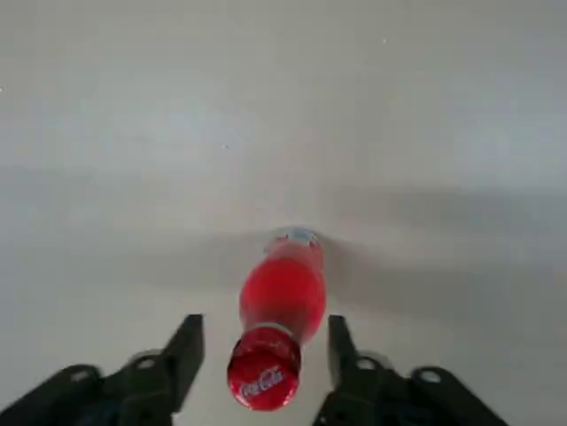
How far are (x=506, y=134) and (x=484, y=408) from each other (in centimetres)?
26.3

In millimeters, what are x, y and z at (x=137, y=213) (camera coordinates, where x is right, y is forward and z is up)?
(-137, 320, 4)

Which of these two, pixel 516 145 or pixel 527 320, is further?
pixel 527 320

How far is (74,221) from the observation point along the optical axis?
327 millimetres

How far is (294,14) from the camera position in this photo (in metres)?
0.28

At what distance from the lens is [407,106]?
285 millimetres

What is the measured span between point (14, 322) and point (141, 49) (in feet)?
0.99

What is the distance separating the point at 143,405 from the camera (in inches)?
3.13

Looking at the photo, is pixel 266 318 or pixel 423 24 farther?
pixel 423 24

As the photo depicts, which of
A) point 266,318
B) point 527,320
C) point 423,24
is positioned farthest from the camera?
point 527,320

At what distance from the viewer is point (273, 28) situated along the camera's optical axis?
28.5 cm

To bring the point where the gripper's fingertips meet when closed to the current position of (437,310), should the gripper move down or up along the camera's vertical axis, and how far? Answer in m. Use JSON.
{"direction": "down", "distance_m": 0.033}

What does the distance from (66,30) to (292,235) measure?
10.55 inches

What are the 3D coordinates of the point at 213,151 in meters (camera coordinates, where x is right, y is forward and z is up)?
(-0.063, 0.305, 0.059)

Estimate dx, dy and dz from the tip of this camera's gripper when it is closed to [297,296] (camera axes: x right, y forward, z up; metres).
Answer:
(0.015, 0.025, 0.009)

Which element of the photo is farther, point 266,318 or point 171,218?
point 171,218

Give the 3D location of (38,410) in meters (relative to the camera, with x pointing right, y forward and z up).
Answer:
(-0.062, 0.086, -0.048)

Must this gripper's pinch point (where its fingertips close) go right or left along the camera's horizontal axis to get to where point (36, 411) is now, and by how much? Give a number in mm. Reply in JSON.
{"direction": "left", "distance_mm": 54}

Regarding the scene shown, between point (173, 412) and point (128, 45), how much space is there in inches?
11.83

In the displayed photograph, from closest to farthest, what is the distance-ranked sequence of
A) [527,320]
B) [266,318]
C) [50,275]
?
[266,318]
[527,320]
[50,275]

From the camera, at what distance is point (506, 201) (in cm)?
29.0

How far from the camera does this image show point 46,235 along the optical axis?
0.33 m

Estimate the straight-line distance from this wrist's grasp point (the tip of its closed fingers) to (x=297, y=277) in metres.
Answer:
0.05

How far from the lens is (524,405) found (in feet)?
1.03

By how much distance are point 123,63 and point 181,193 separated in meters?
0.12

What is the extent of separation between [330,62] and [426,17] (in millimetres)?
83

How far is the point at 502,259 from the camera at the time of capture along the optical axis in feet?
0.97
